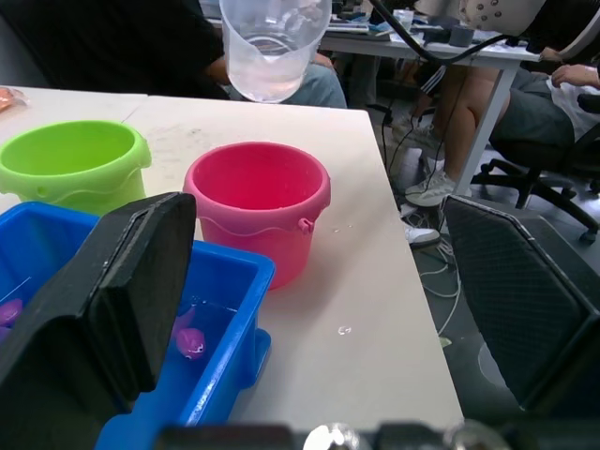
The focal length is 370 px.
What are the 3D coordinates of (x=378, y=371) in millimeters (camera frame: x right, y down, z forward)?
(51, 96, 244)

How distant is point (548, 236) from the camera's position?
0.07 m

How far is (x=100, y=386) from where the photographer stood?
0.06 m

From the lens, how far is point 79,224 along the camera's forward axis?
0.25 meters

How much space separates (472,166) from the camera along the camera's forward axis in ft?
4.78

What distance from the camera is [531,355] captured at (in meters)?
0.07

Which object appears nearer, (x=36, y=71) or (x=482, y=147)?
(x=36, y=71)

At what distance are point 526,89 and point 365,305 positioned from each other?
5.283 ft

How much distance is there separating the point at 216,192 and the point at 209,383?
0.612ft

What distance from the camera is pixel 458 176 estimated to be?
1.52 metres

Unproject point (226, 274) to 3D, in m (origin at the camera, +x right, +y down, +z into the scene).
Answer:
(-0.047, 0.030, 0.230)

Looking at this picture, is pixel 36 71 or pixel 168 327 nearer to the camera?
pixel 168 327

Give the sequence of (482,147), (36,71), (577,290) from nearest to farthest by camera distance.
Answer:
(577,290), (36,71), (482,147)

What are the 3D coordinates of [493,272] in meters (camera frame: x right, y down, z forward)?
(0.040, 0.010, 0.076)

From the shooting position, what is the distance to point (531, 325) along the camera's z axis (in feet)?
0.22

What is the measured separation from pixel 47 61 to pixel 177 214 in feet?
3.14

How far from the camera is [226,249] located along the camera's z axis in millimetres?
228

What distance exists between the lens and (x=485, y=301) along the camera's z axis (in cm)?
8.0

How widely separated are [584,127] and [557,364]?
1707 mm

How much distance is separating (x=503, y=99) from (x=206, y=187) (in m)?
1.29

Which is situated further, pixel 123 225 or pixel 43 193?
pixel 43 193

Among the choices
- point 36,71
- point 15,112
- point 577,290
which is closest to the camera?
point 577,290

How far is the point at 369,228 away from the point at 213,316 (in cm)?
18.5
